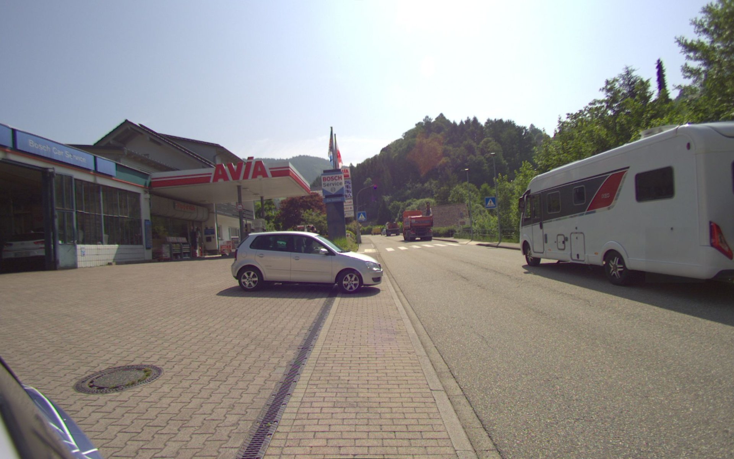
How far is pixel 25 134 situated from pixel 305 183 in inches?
617

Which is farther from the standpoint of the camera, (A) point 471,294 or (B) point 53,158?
(B) point 53,158

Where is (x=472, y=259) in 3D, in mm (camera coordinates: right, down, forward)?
(4697, 1264, 16153)

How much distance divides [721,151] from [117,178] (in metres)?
21.4

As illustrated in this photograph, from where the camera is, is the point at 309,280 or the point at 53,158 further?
the point at 53,158

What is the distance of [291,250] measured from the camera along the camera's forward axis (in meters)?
9.30

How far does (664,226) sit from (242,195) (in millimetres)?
23461

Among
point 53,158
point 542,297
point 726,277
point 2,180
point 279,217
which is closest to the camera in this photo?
point 726,277

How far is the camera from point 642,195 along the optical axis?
22.8ft

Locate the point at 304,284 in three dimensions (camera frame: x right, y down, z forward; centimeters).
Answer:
(-136, 131, 921)

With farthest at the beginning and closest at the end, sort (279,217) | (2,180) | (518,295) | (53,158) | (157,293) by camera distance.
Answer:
1. (279,217)
2. (2,180)
3. (53,158)
4. (157,293)
5. (518,295)

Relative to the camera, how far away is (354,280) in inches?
365

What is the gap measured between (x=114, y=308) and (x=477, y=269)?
9.93 meters

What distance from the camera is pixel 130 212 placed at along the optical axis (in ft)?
69.0

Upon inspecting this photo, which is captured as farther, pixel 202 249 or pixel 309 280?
pixel 202 249

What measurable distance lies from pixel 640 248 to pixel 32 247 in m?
20.0

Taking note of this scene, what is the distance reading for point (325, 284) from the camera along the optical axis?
9.21 meters

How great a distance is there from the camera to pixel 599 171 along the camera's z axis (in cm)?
825

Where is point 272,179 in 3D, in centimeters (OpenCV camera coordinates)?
(-498, -266, 2142)

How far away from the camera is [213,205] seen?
2918 centimetres

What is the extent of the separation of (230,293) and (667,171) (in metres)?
9.07

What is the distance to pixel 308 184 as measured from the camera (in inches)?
1125

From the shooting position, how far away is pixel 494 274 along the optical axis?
35.7 feet
